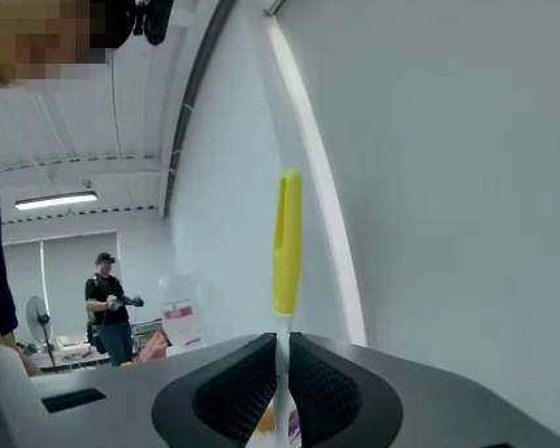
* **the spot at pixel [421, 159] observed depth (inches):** 13.9
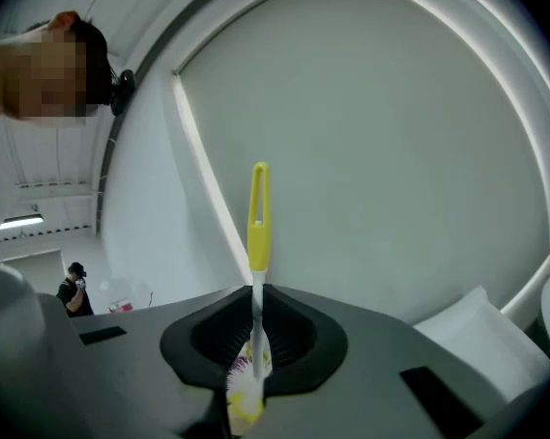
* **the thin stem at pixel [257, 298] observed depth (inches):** 4.0
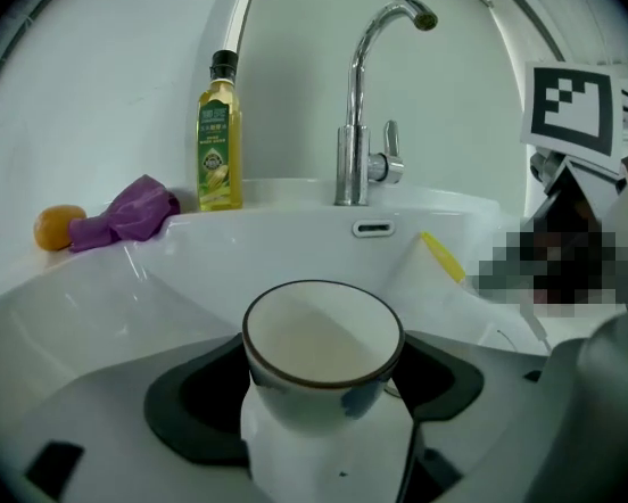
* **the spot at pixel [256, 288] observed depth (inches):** 6.3
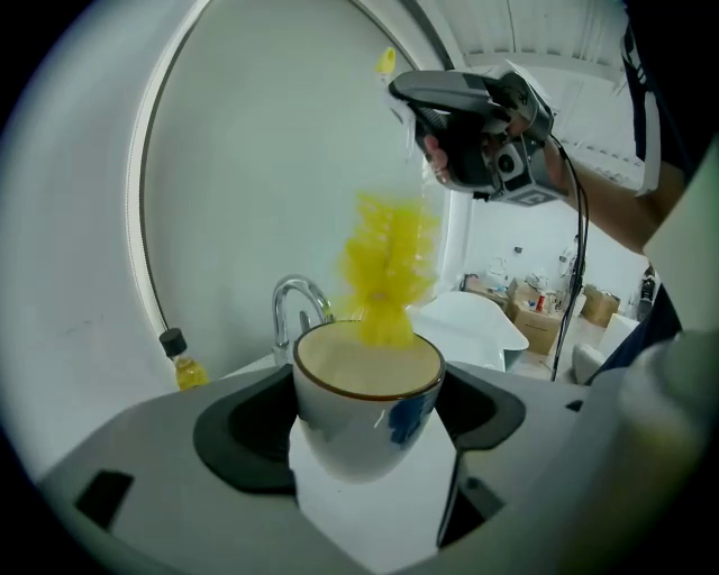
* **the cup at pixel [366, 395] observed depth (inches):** 2.6
